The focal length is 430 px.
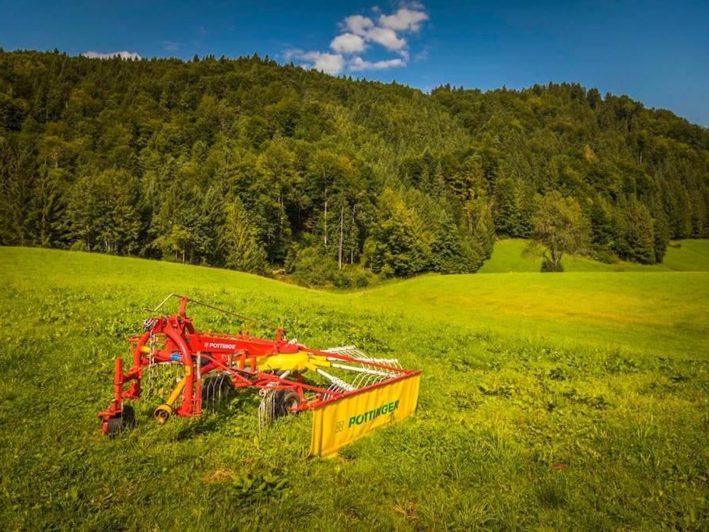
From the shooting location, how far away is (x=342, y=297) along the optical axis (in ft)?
133

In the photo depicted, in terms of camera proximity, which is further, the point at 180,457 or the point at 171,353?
the point at 171,353

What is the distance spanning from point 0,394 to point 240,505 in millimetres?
7403

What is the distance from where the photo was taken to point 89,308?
1981 centimetres

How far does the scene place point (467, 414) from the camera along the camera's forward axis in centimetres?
1081

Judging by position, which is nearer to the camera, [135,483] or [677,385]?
[135,483]

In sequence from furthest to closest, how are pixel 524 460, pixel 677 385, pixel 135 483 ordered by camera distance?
pixel 677 385 → pixel 524 460 → pixel 135 483

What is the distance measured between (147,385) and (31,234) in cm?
8124

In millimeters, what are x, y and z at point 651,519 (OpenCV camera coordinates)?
(4311, 3683, 6195)

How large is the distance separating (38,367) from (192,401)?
6263mm

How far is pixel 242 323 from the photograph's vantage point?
21.4 meters

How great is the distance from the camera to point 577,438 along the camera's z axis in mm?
9215

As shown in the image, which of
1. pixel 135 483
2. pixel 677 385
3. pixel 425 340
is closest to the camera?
pixel 135 483

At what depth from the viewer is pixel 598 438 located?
30.3 ft

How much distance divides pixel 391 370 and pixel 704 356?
2190 centimetres

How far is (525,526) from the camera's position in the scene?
6.07 metres

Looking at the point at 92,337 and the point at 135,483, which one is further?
the point at 92,337

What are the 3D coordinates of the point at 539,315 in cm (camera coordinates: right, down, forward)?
(1783, 475, 4119)

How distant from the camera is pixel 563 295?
155 feet

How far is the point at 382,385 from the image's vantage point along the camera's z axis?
29.8ft

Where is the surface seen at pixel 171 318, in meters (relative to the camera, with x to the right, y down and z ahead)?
(-3.85, 1.11, 9.08)

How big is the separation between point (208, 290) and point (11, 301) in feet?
41.3

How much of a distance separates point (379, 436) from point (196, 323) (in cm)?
1335
